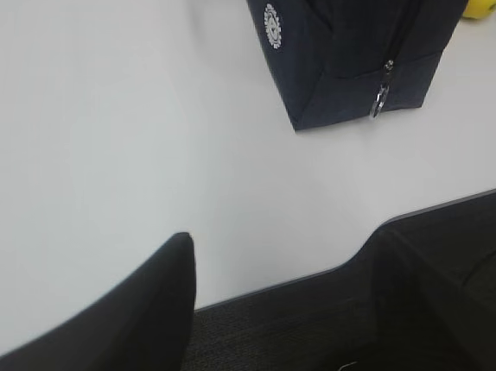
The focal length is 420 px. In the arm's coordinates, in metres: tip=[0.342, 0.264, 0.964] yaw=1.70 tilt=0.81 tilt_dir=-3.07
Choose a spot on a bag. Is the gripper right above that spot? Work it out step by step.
Bag: at (346, 34)
Going straight down, the gripper lands at: (255, 339)
Offset right in the image: about 0.041 m
Offset up in the image: about 0.147 m
Image right, in the arm's axes = (cos(yaw), sin(yaw)) = (cos(1.70), sin(1.70)) = (-0.129, 0.992)
Image up, in the arm's axes = (-sin(yaw), cos(yaw)) = (-0.992, -0.129)
Move = offset right * image right + offset up * image up = 0.041 * (-0.129, 0.992) + 0.147 * (-0.992, -0.129) = (-0.151, 0.022) m
New position = tip + move = (0.342, 0.264) + (-0.151, 0.022) = (0.191, 0.286) m
Length of the move = sqrt((-0.151)^2 + 0.022^2) = 0.153 m
Lined up (within 0.02 m)? 0.153 >= 0.02, so no
